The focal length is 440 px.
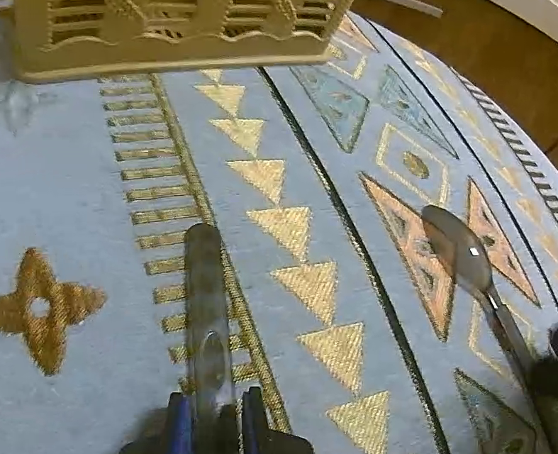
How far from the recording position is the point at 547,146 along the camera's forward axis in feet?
2.725

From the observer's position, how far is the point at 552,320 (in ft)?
0.692

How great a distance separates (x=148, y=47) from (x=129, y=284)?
12.3 centimetres

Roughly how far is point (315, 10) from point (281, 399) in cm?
19.9

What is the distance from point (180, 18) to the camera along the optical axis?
0.620 ft

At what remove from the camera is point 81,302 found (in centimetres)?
12.9

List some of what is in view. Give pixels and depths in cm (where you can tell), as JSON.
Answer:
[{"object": "clear plastic spoon", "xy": [211, 325]}, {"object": "metal spoon", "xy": [459, 254], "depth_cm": 20.6}]

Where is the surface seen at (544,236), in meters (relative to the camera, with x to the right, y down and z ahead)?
(0.179, -0.001, 0.254)

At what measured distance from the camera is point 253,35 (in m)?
0.217

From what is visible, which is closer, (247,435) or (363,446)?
(247,435)

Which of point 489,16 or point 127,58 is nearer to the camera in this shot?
point 127,58

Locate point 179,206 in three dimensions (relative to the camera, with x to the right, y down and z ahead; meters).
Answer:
(-0.038, -0.008, 0.164)

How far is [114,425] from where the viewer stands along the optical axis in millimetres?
111

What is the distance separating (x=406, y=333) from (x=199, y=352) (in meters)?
0.084

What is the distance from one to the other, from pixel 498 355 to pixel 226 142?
0.518 ft

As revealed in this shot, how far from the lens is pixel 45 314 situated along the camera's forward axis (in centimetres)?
12.3

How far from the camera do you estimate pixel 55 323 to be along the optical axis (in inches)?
4.81

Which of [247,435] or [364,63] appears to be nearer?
[247,435]
